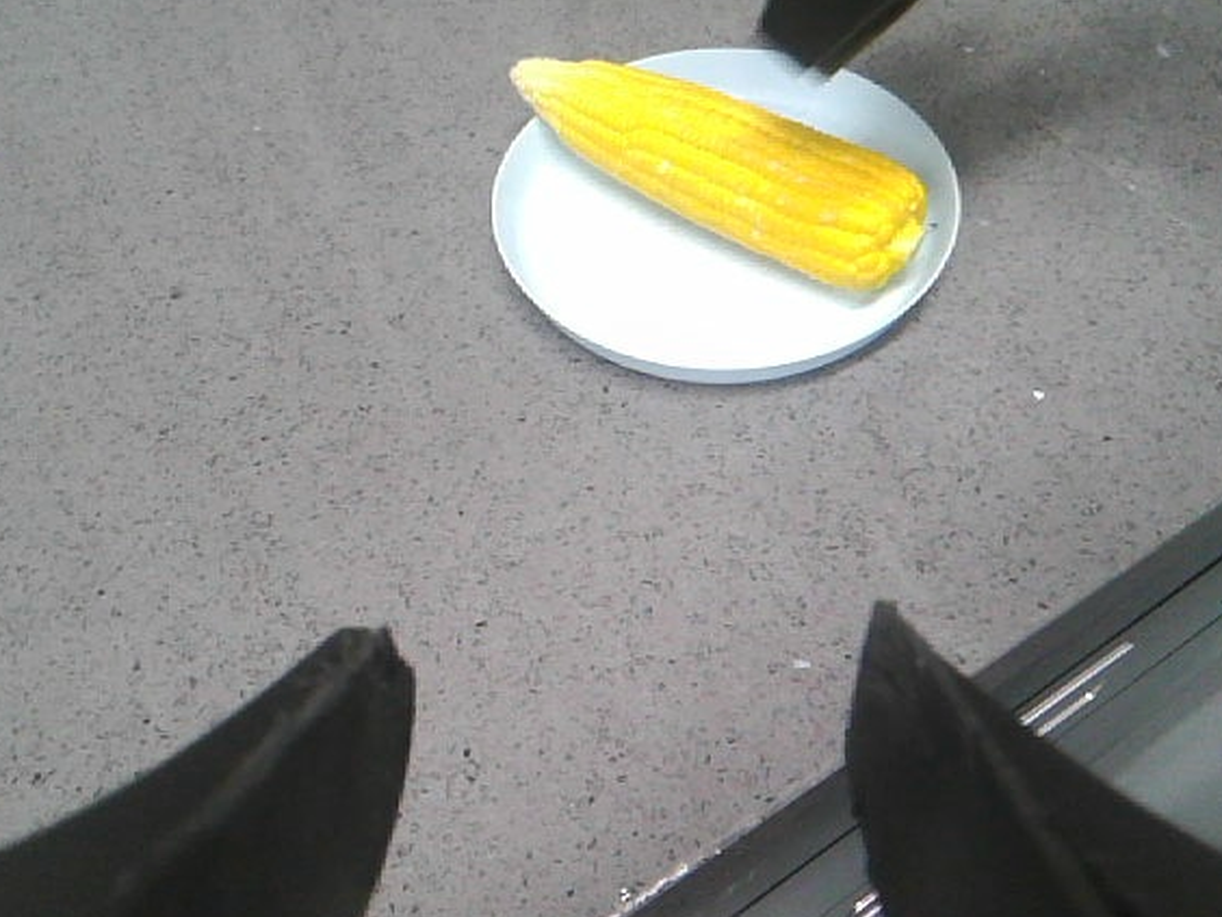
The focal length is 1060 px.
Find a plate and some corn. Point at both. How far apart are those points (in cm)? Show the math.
Plate: pixel (655, 293), depth: about 40.8 cm
Corn: pixel (817, 202), depth: about 37.8 cm
Offset across the image: about 6.3 cm
Depth offset = 40.8 - 37.8 = 3.0 cm
Distance = sqrt(offset across the image^2 + depth offset^2) = sqrt(6.3^2 + 3.0^2) = 7.0 cm
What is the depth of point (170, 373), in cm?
40.4
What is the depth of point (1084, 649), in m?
0.36
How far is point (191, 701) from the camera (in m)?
0.33
